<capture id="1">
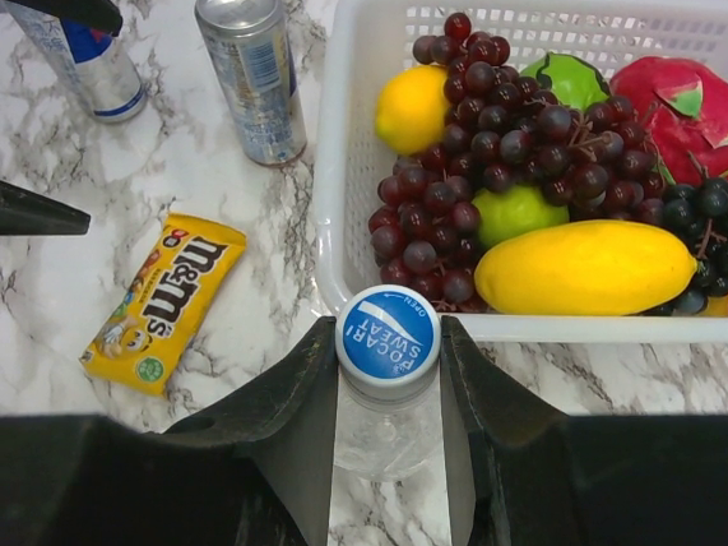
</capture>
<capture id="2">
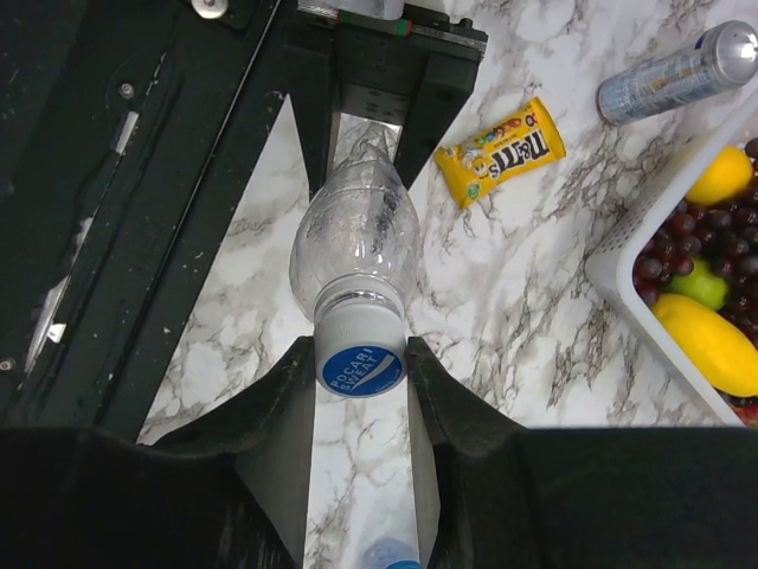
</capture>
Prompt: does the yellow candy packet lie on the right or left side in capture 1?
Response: left

